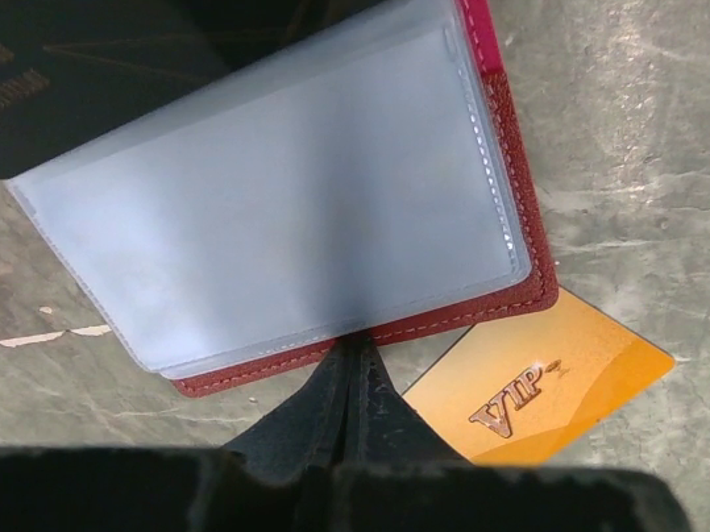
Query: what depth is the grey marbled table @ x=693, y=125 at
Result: approx. 0.112 m
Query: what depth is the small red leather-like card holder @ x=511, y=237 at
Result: approx. 0.115 m
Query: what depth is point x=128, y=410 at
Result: approx. 0.171 m
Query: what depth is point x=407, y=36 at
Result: approx. 0.097 m
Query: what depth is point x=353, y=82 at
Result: approx. 0.101 m
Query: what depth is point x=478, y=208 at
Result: approx. 0.112 m
